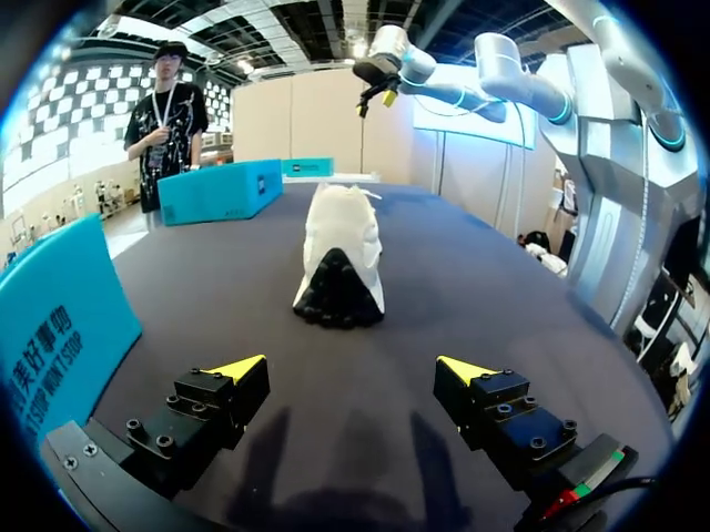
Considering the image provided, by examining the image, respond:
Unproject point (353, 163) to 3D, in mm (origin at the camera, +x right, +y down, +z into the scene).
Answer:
(6, -1103, 2220)

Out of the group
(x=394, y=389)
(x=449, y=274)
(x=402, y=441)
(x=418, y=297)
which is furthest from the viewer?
(x=449, y=274)

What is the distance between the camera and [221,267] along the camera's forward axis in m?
0.32

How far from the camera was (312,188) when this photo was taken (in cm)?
93.6

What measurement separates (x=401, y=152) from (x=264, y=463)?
243.1 cm

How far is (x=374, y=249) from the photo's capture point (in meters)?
0.21

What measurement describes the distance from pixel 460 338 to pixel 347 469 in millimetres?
159

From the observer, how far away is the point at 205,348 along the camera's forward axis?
17.9 cm

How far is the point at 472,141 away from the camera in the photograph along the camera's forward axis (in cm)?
191.2

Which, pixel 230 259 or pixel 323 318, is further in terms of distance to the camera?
pixel 230 259

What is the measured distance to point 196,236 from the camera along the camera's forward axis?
0.43 metres

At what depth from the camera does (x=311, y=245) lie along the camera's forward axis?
0.20 m

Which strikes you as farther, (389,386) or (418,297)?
(418,297)

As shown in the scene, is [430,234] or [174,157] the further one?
[174,157]

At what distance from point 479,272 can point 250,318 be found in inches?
12.85

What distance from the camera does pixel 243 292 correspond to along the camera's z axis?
264 millimetres

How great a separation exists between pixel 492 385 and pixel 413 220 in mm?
530

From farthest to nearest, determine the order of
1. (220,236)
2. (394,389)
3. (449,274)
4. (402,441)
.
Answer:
(220,236), (449,274), (394,389), (402,441)

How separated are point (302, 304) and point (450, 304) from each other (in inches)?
6.56

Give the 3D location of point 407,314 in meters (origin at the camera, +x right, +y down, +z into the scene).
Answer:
(0.058, 0.045, 0.239)

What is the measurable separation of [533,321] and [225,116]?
236.07 inches

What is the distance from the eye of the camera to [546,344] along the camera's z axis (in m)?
0.18

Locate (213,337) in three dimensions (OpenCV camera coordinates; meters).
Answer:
(-0.135, 0.064, 0.192)
